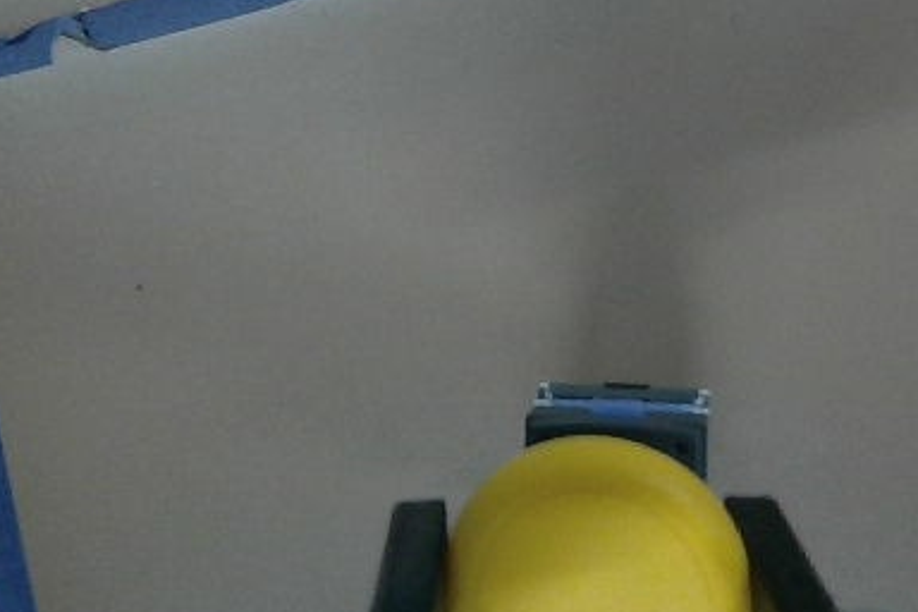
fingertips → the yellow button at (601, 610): 2.0 cm
